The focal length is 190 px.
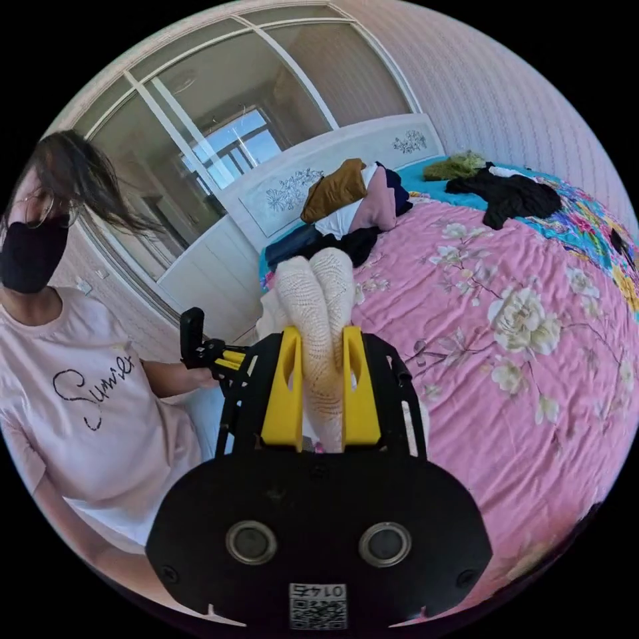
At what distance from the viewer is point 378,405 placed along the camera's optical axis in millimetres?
69

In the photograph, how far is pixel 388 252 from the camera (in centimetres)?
51.6

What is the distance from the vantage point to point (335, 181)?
1.839ft

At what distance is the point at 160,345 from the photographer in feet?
3.605

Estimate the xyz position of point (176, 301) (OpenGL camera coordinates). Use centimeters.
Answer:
(-118.0, 20.4, -125.5)

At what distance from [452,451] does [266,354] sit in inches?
11.04

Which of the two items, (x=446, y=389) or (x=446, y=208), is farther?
(x=446, y=208)

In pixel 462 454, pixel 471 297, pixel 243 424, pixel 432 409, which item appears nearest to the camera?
pixel 243 424

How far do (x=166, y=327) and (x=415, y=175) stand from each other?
7.015ft

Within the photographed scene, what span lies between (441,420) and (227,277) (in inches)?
58.51

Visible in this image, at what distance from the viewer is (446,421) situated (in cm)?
21.8

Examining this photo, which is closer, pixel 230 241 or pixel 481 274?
pixel 481 274

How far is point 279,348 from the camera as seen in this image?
0.320 ft

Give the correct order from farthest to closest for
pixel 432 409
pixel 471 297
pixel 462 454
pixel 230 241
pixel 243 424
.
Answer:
1. pixel 230 241
2. pixel 471 297
3. pixel 432 409
4. pixel 462 454
5. pixel 243 424

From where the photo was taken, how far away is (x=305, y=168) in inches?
35.70

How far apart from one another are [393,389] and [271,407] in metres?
0.051

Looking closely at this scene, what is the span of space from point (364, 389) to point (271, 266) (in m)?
0.851

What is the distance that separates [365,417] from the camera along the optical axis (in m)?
0.065

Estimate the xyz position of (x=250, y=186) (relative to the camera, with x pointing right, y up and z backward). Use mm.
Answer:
(-425, 834, -894)

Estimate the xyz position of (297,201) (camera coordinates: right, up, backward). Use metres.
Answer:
(-0.150, 0.772, -1.007)

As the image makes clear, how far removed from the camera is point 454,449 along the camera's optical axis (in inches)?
7.35

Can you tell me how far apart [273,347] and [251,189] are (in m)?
1.222

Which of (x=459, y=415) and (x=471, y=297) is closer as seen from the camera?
(x=459, y=415)
